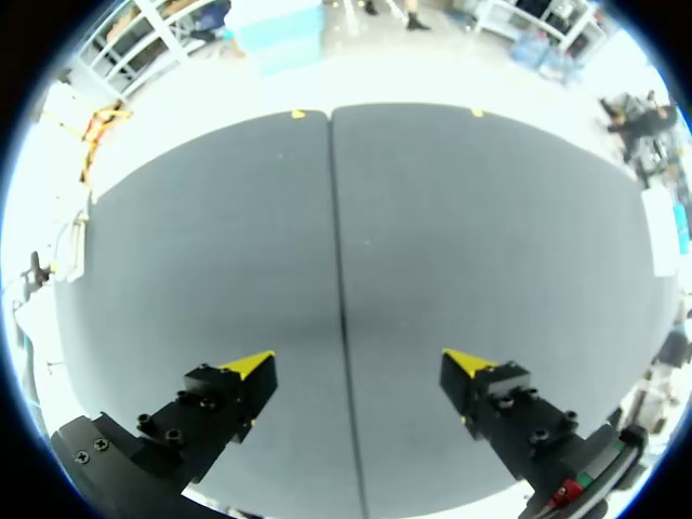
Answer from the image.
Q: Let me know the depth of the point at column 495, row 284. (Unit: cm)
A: Around 24 cm
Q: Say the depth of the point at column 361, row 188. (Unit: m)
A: Around 0.25 m
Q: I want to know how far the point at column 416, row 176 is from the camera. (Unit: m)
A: Around 0.25 m
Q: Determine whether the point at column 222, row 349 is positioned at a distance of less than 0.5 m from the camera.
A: Yes
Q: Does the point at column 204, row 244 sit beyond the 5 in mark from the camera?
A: Yes
